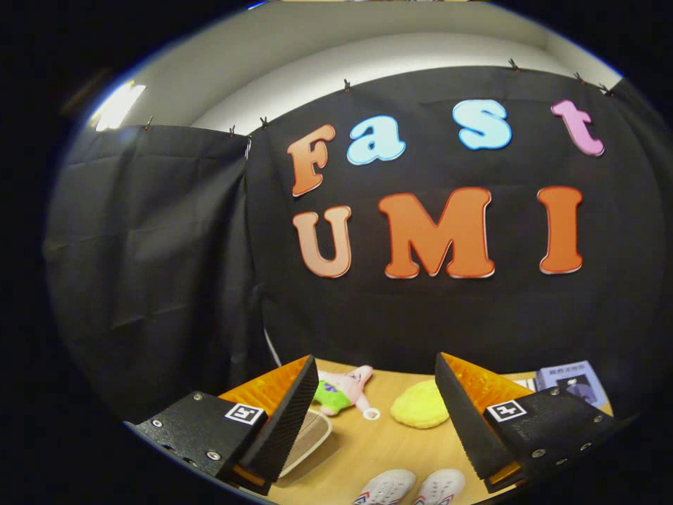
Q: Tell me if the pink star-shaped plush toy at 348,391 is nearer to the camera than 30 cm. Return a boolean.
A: false
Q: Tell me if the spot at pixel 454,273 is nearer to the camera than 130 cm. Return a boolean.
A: true
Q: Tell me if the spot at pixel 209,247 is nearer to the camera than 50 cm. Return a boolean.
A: false
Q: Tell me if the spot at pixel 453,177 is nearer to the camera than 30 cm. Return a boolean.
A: false
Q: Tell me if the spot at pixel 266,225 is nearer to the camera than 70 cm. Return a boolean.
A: false
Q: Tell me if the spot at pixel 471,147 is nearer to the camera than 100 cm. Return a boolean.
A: true
